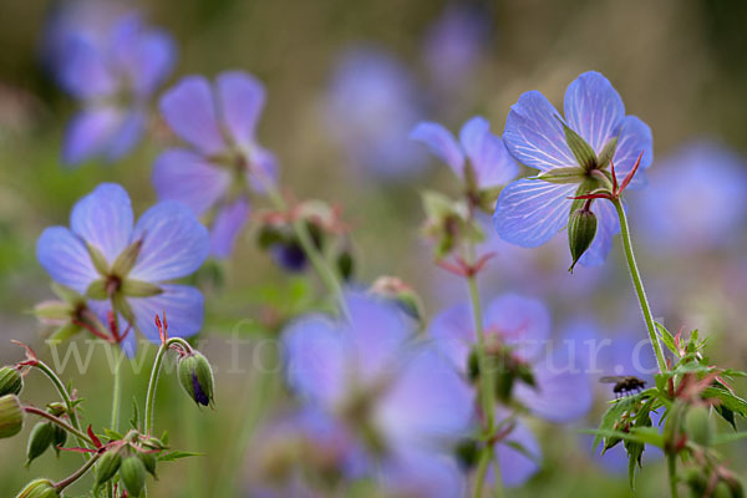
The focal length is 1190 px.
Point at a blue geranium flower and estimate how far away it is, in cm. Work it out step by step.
Position in the image: (573, 159)
Opposite edges: (526, 247), (610, 85)
Size in pixels = √((610 − 526)² + (247 − 85)²) = 182 px
Actual size ≈ 3.0 cm
Depth = focal length × actual size / size in pixels = 1190 × 3.0 / 182 = 19.6 cm
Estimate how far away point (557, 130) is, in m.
0.193
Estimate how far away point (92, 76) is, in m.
0.334
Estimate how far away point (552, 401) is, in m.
0.233
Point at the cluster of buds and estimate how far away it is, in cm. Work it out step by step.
Position in the image: (316, 230)
Opposite edges: (259, 229), (349, 242)
Size in pixels = √((349 − 259)² + (242 − 229)²) = 91 px
Actual size ≈ 2.0 cm
Depth = focal length × actual size / size in pixels = 1190 × 2.0 / 91 = 26.2 cm
